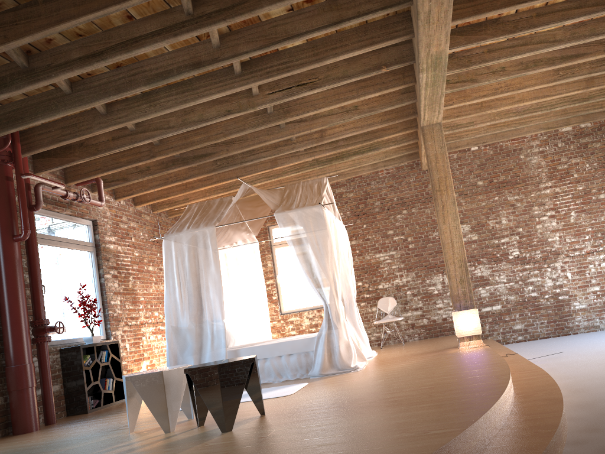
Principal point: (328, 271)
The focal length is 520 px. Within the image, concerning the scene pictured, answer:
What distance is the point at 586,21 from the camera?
6.08 meters

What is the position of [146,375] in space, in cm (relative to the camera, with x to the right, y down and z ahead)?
(-145, 83, 415)

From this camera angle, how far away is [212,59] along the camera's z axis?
501 cm

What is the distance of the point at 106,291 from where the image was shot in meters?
7.75

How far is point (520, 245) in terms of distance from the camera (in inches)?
374

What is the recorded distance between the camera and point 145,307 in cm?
874

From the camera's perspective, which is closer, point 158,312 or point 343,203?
point 158,312

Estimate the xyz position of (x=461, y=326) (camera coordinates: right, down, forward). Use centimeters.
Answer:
(171, 69, 670)

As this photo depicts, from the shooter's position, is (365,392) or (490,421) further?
(365,392)

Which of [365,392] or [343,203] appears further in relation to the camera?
[343,203]

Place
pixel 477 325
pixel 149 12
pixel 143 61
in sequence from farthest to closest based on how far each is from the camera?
pixel 477 325 > pixel 143 61 > pixel 149 12

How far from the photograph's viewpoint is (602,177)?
9296 mm

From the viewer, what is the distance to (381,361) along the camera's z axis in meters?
6.96

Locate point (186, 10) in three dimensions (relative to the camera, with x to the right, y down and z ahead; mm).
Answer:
(-1193, -2189, 4361)

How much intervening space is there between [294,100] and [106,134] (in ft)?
7.84

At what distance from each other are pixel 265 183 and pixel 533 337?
5657mm

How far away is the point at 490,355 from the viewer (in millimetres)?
5701

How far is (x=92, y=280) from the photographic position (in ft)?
24.9

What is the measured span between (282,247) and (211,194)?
1.84 metres

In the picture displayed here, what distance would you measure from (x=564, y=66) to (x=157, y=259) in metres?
7.11

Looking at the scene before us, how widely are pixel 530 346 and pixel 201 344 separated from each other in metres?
5.32

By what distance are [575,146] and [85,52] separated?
8.17 meters

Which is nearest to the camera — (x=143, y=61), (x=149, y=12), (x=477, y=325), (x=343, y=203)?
(x=149, y=12)
